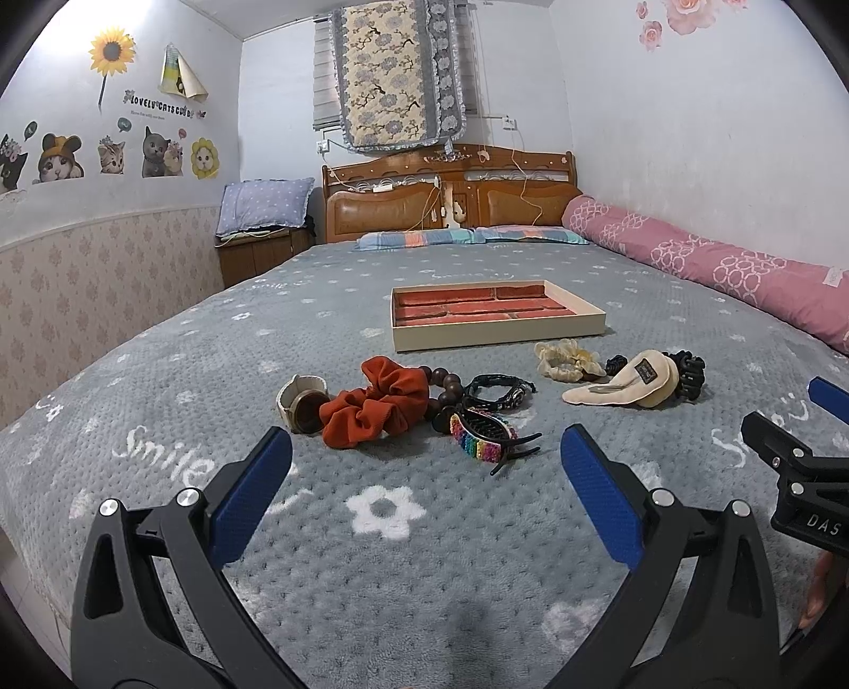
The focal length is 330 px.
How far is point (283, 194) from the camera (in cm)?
187.4
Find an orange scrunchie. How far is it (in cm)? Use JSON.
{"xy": [393, 403], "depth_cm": 26.5}
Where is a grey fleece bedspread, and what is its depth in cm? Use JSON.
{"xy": [393, 565], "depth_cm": 15.6}
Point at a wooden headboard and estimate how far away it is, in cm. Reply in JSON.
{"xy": [487, 192], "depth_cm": 200.3}
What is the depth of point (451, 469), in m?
0.231
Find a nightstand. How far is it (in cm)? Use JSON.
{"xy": [245, 257], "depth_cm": 189.4}
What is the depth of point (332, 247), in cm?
186.8
